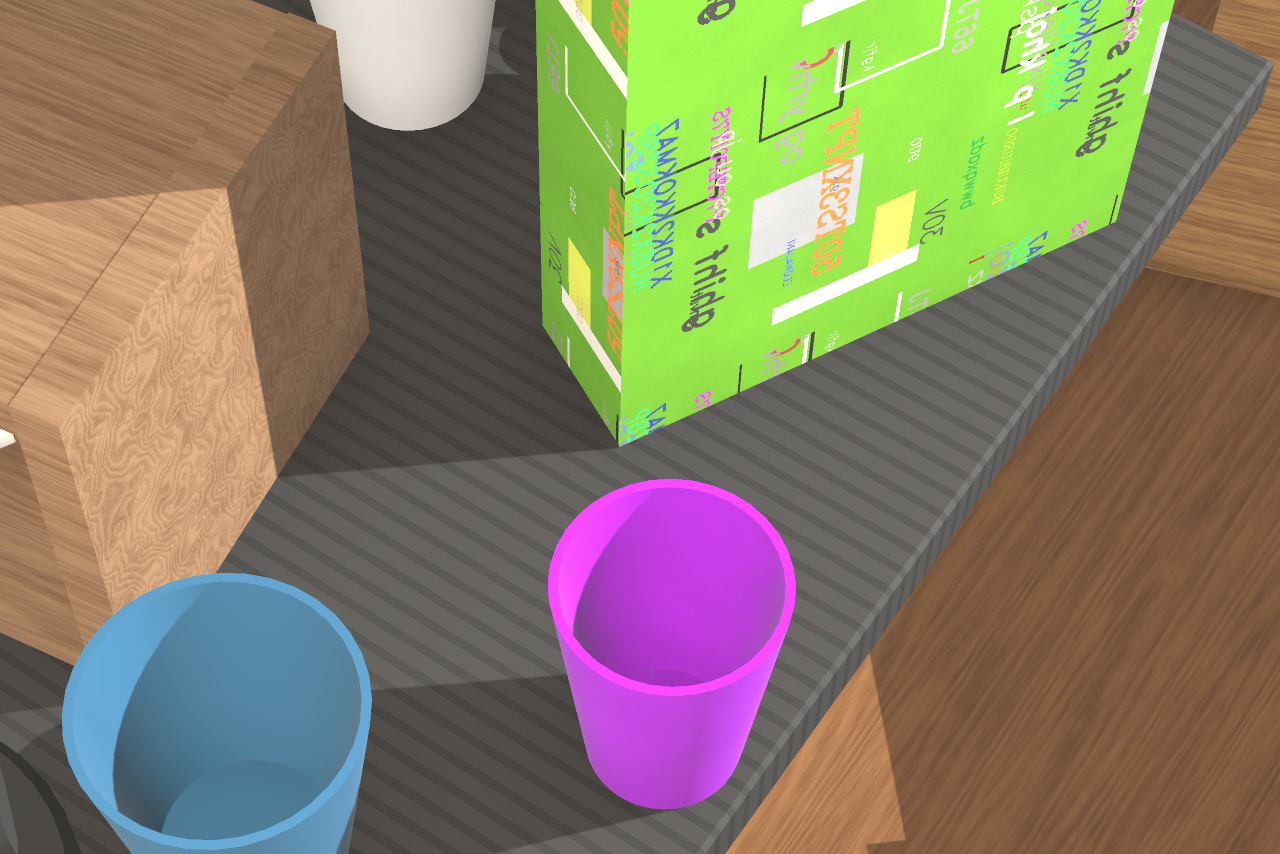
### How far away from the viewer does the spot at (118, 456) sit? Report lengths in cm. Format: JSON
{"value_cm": 84.5}

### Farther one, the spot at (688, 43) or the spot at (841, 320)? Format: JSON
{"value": "spot at (841, 320)"}

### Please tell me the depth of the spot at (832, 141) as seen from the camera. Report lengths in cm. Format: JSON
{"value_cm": 90.4}

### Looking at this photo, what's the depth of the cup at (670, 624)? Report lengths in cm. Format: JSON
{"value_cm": 92.0}

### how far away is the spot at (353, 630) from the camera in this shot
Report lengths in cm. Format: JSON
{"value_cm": 95.1}

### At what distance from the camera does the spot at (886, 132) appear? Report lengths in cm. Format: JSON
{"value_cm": 91.6}

